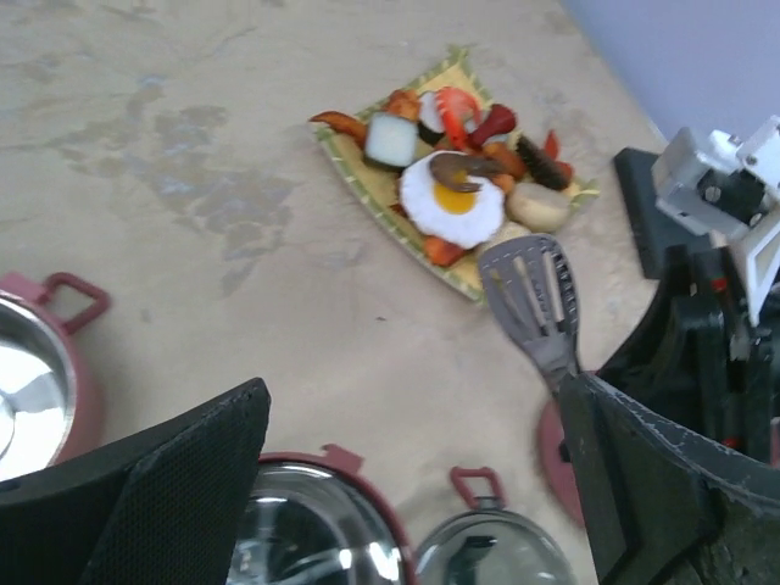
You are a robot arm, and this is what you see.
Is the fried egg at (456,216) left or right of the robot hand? Right, judging by the image.
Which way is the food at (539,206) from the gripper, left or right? right
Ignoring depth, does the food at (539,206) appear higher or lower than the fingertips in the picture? In the picture, the food at (539,206) appears higher than the fingertips.
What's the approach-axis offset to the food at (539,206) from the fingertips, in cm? Approx. 29.8 cm.
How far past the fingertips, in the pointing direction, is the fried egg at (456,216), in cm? 26.6 cm from the fingertips.
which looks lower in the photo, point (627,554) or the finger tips In the photo, point (627,554) appears lower than the finger tips.
